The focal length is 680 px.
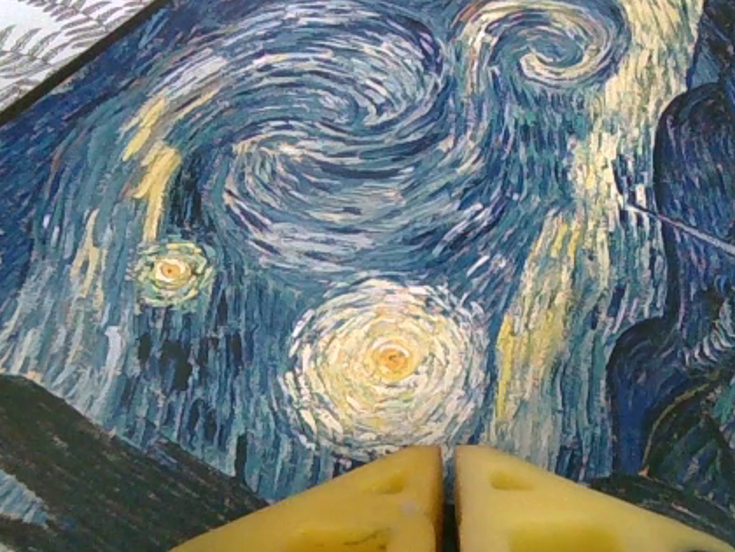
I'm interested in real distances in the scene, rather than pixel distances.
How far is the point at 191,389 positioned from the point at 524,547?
0.054 meters

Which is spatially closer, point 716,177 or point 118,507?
point 118,507

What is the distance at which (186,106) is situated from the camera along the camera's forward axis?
0.134 meters

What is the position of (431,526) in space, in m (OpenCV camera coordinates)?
(0.007, 0.026, 0.072)

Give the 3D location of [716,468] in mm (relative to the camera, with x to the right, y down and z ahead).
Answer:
(51, 28, 96)

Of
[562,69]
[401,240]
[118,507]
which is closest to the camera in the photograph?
[118,507]

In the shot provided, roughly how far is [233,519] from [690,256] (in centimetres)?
8.4

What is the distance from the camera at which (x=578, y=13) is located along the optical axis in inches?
5.77

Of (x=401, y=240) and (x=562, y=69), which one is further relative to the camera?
(x=562, y=69)

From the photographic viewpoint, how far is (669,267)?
0.113m

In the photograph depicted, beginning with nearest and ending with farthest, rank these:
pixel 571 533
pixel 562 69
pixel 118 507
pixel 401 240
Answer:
1. pixel 571 533
2. pixel 118 507
3. pixel 401 240
4. pixel 562 69

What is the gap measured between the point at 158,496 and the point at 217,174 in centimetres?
5.6

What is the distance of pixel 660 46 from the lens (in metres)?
0.141

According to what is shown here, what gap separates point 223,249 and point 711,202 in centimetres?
8.8

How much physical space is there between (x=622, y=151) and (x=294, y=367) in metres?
0.074

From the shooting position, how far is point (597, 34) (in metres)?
0.143

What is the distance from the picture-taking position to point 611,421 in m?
0.100

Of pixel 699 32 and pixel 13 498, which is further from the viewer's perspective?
pixel 699 32

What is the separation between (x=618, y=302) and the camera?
0.361 ft

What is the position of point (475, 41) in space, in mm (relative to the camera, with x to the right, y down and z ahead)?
(23, -50, 142)

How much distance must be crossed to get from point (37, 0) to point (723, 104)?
26.0 cm

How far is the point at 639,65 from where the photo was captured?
13.8cm

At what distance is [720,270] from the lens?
113 millimetres
